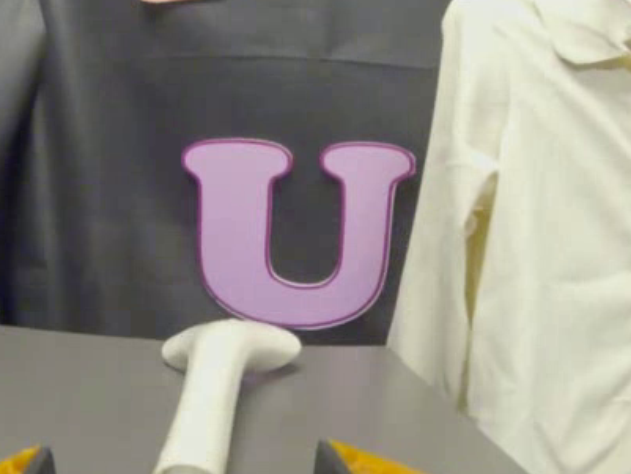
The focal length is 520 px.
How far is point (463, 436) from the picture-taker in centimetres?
28.5

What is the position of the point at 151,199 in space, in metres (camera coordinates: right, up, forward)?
(-0.229, 0.062, 0.700)

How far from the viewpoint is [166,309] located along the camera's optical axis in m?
0.713

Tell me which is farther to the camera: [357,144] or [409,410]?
[357,144]

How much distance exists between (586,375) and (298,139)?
0.495 m

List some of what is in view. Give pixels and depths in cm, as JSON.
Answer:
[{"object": "cream shirt", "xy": [592, 254], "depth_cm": 36.3}]

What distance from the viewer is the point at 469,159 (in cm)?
37.5

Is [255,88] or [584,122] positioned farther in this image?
[255,88]

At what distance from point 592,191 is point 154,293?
1.907 ft

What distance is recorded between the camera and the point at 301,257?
0.709m

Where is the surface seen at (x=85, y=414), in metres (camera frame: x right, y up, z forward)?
(-0.130, -0.122, 0.264)

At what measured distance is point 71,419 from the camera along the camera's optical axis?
0.254 meters

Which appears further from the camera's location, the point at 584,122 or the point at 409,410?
the point at 584,122

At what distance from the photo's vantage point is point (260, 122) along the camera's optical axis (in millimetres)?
689

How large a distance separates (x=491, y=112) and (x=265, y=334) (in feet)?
0.856

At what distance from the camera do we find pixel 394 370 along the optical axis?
1.365ft

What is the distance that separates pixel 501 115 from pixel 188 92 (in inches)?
18.06

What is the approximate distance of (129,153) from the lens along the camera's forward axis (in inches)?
26.86
